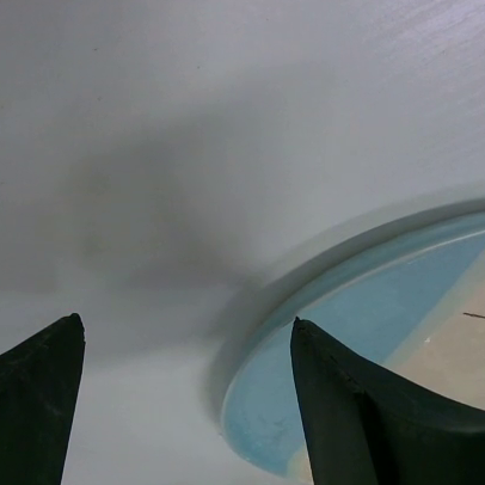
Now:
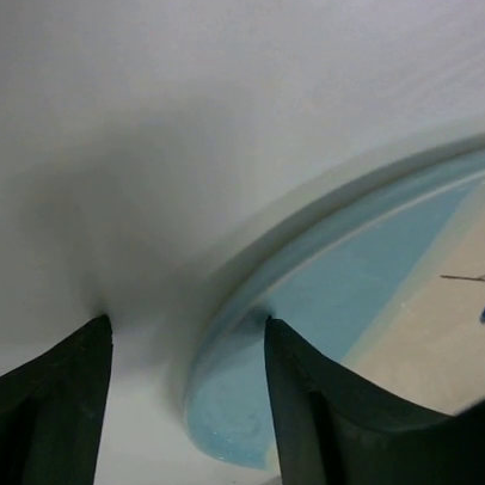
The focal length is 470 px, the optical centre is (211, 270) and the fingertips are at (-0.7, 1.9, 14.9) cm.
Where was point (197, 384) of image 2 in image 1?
[235, 387]
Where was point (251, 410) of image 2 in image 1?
[278, 417]
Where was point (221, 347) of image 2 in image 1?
[261, 356]
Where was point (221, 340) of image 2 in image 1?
[261, 350]
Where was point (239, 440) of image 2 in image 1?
[266, 444]
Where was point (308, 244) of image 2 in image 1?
[347, 271]
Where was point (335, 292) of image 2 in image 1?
[366, 315]
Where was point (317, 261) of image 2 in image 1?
[353, 286]
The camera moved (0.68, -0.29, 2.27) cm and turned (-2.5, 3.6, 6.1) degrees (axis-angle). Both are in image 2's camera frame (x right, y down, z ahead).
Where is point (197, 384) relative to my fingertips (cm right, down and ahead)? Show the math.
In image 1: (235, 387)
Lens distortion: small
Without the rotation = (235, 387) rotated by (2.5, -3.6, -6.1) degrees = (216, 364)
Disparity in y = 364 - 384 = -20 px
Pixels from centre = 364 - 270 = 94 px
Depth = (focal length · move down - pixels from centre · move ahead) / disparity = (470 · (-0.29) - 94 · 2.27) / (-20) = (-136.3 - 213.38) / (-20) = -349.68 / (-20) = 17.5 cm
Right of the camera = (x - centre x) · depth / focal length = (197 - 211) · 17.5 / 470 = -0.5 cm
Down from the camera = (y - centre y) · depth / focal length = (384 - 270) · 17.5 / 470 = 4.2 cm
From the fingertips = (right, down, depth) - fingertips = (-0.5, 4.2, 17.5) - (-0.7, 1.9, 14.9) = (0.2, 2.3, 2.6) cm
Would the fingertips close on that exact spot? no
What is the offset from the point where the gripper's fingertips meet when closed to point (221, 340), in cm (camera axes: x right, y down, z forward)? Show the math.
In image 1: (261, 350)
Lens distortion: small
Without the rotation = (261, 350) rotated by (2.5, -3.6, -6.1) degrees = (238, 325)
Disparity in x = 238 - 221 = 17 px
Pixels from centre = 238 - 211 = 27 px
Depth = (focal length · move right - pixels from centre · move ahead) / disparity = (470 · 0.68 - 27 · 2.27) / 17 = (319.6 - 61.29) / 17 = 258.31 / 17 = 15.2 cm
Right of the camera = (x - centre x) · depth / focal length = (221 - 211) · 15.2 / 470 = 0.3 cm
Down from the camera = (y - centre y) · depth / focal length = (340 - 270) · 15.2 / 470 = 2.3 cm
From the fingertips = (right, down, depth) - fingertips = (0.3, 2.3, 15.2) - (-0.7, 1.9, 14.9) = (1.0, 0.4, 0.3) cm
Would the fingertips close on that exact spot? yes
